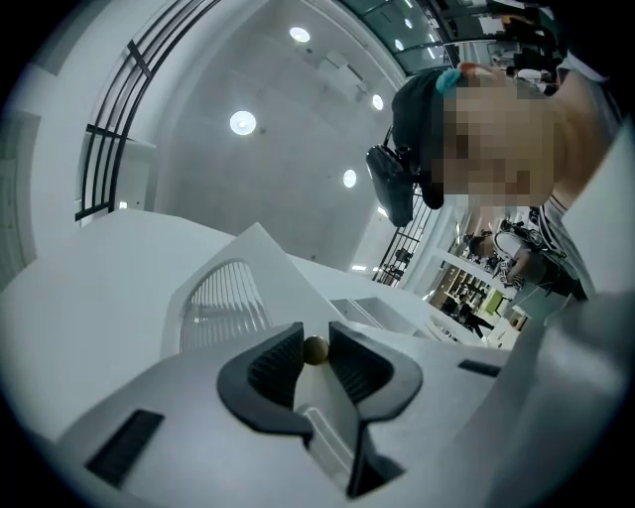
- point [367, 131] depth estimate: 409.8 cm
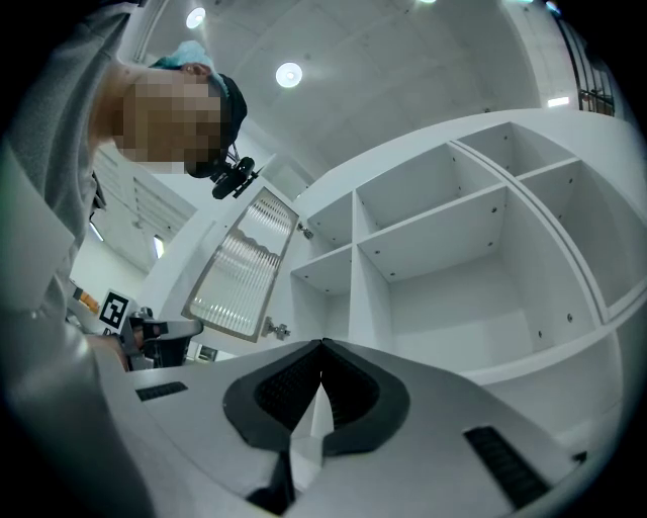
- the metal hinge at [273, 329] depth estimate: 43.2 cm
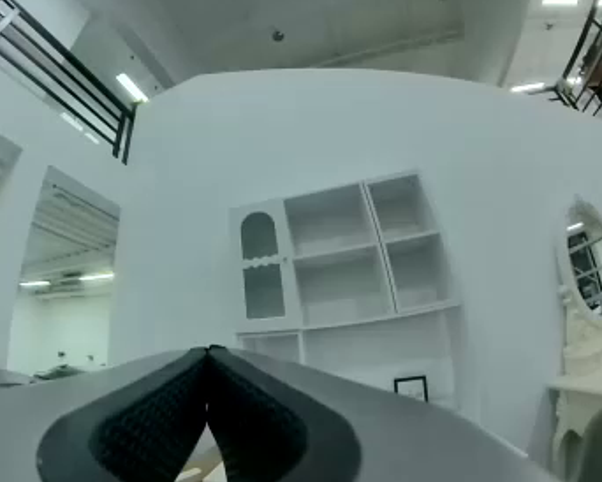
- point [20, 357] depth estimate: 345.0 cm
